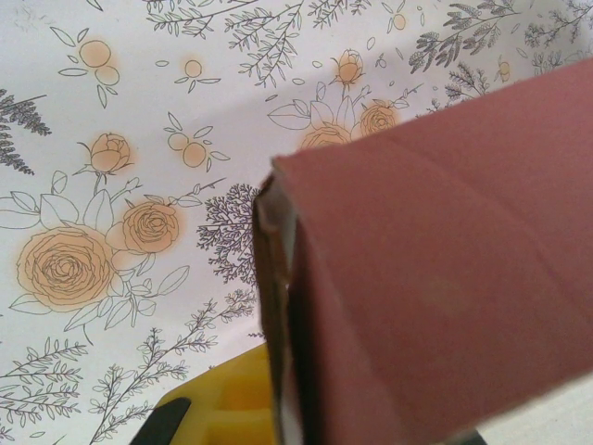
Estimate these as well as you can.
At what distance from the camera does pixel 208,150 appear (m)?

0.188 m

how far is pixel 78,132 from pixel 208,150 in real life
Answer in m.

0.059 m

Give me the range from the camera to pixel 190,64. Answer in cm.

17.9 cm

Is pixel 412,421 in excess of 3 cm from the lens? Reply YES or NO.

YES

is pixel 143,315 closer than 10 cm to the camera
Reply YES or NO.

NO

